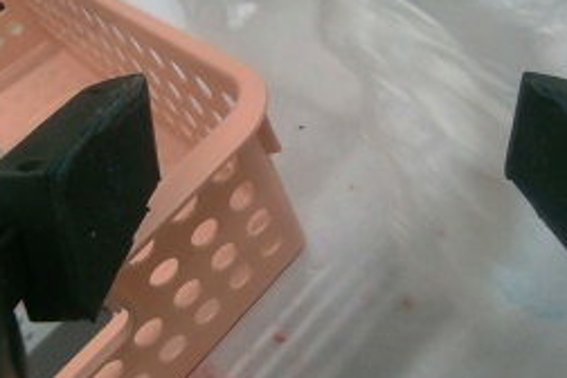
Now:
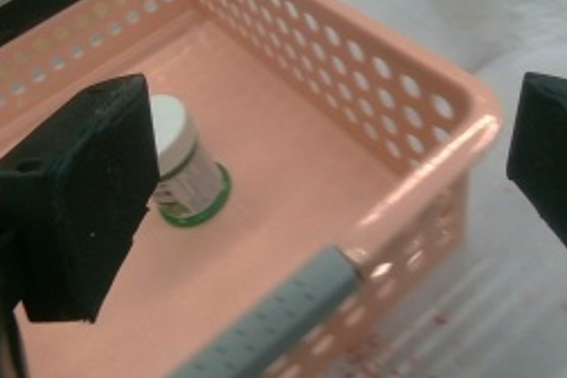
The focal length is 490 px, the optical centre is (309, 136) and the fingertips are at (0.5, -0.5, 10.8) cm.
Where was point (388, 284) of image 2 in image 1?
[208, 305]
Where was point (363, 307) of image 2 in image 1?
[181, 335]
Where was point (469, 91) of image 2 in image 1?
[237, 78]
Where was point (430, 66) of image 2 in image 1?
[214, 64]
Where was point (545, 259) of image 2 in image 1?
[386, 257]
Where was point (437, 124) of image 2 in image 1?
[217, 110]
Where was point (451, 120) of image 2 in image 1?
[232, 107]
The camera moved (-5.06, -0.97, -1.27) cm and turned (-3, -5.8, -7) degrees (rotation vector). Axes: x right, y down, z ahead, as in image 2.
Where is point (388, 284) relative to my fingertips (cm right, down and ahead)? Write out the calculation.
Match in image 1: (208, 305)
Lens distortion: small
With the camera's turn undone = (208, 305) rotated by (3, 5.8, 7) degrees = (242, 264)
Disparity in x = 242 - 388 = -146 px
Pixels from centre = 242 - 309 = -67 px
Depth = (focal length * move right - pixels from centre * move ahead) / disparity = (490 * (-5.06) - (-67) * (-1.27)) / (-146) = (-2479.4 - 85.09) / (-146) = -2564.49 / (-146) = 17.6 cm
Right of the camera = (x - centre x) * depth / focal length = (388 - 309) * 17.6 / 490 = 2.8 cm
Down from the camera = (y - centre y) * depth / focal length = (284 - 136) * 17.6 / 490 = 5.3 cm
Offset = (right, down, depth) - fingertips = (2.8, 5.3, 17.6) - (0.5, -0.5, 10.8) = (2.3, 5.8, 6.8) cm
Between the fingers? no
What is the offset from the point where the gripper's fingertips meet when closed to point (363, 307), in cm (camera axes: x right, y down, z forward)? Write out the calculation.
Match in image 1: (181, 335)
Lens distortion: small
With the camera's turn undone = (181, 335) rotated by (3, 5.8, 7) degrees = (214, 288)
Disparity in x = 214 - 363 = -149 px
Pixels from centre = 214 - 309 = -95 px
Depth = (focal length * move right - pixels from centre * move ahead) / disparity = (490 * (-5.06) - (-95) * (-1.27)) / (-149) = (-2479.4 - 120.65) / (-149) = -2600.05 / (-149) = 17.5 cm
Right of the camera = (x - centre x) * depth / focal length = (363 - 309) * 17.5 / 490 = 1.9 cm
Down from the camera = (y - centre y) * depth / focal length = (307 - 136) * 17.5 / 490 = 6.1 cm
Offset = (right, down, depth) - fingertips = (1.9, 6.1, 17.5) - (0.5, -0.5, 10.8) = (1.4, 6.6, 6.7) cm
Between the fingers? no
